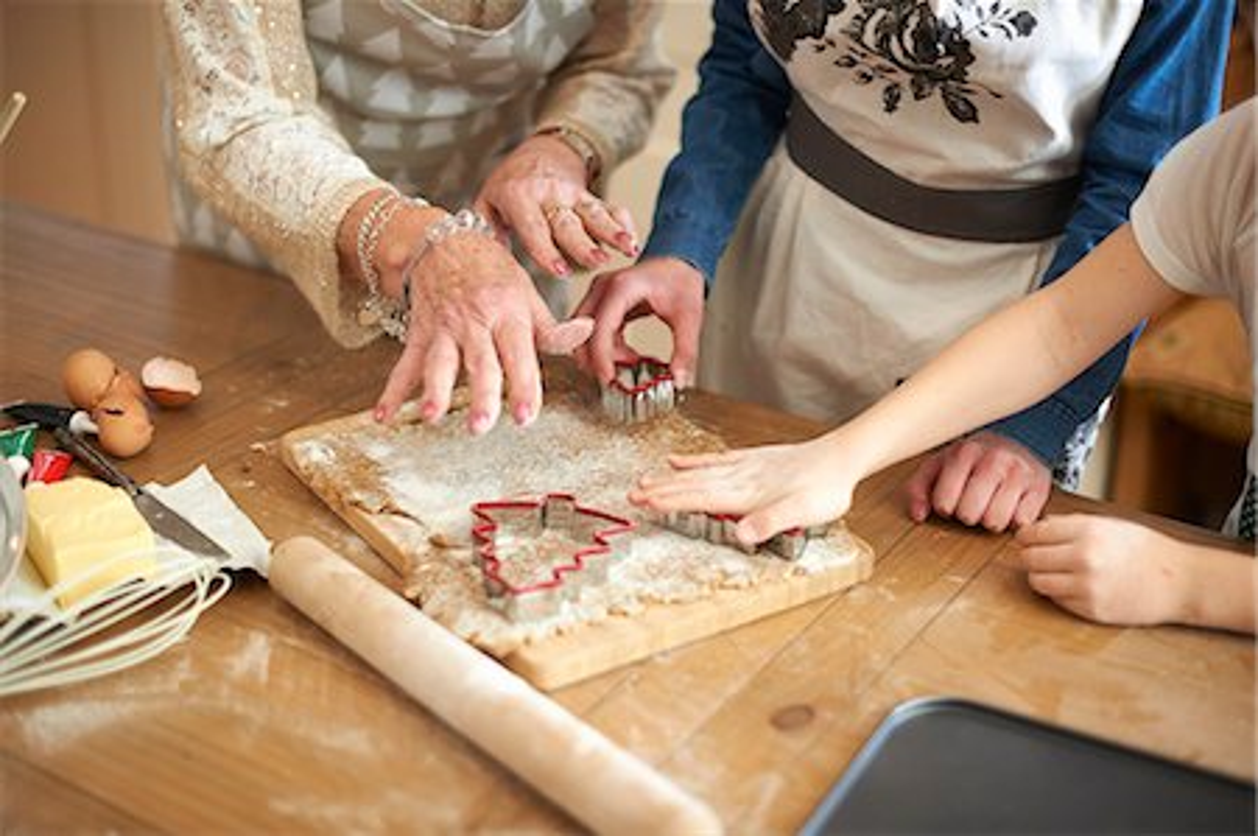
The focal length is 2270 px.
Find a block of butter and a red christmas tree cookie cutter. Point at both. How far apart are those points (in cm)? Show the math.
Block of butter: pixel (85, 535), depth ~ 124.8 cm
Red christmas tree cookie cutter: pixel (535, 529), depth ~ 131.9 cm
Difference across the image ~ 24.4 cm
Depth difference = 131.9 - 124.8 = 7.1 cm
Distance = sqrt(difference across the image**2 + depth difference**2) = sqrt(24.4**2 + 7.1**2) = 25.4 cm
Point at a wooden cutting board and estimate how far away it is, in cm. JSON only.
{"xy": [580, 638], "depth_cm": 122.9}
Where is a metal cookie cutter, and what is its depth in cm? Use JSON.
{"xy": [728, 532], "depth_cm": 131.2}
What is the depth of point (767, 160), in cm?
169.8
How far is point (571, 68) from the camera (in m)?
1.749
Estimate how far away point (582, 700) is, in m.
1.205
